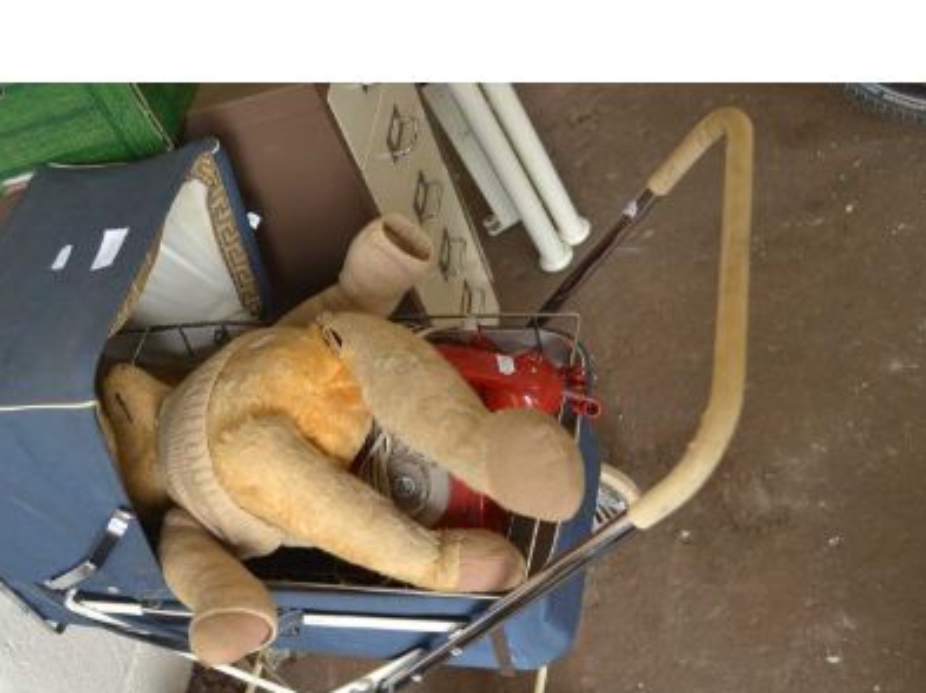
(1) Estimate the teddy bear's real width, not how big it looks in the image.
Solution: Approx. 0.8ft.
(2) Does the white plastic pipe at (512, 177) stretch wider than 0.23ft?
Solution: No.
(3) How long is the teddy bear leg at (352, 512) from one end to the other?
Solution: Approx. 1.0ft.
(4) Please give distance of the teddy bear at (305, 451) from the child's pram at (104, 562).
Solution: Approx. 0.7ft.
